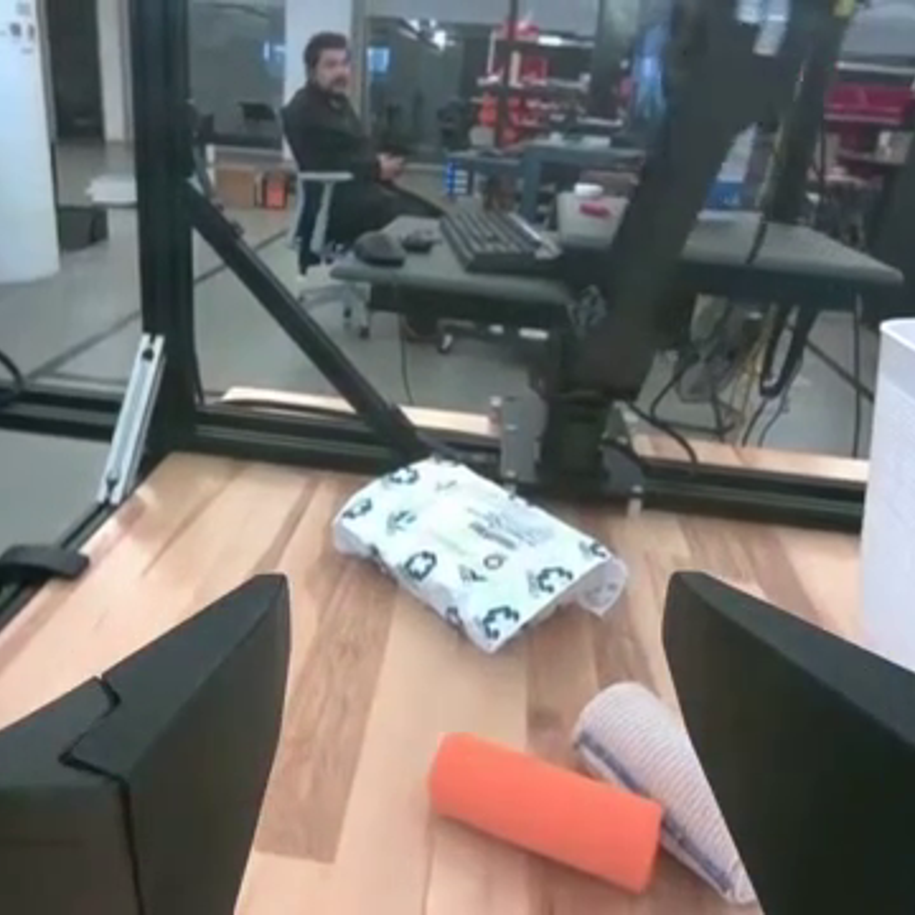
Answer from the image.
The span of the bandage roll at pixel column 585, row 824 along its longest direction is 10.5 centimetres.
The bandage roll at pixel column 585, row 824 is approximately 3.8 centimetres in width.
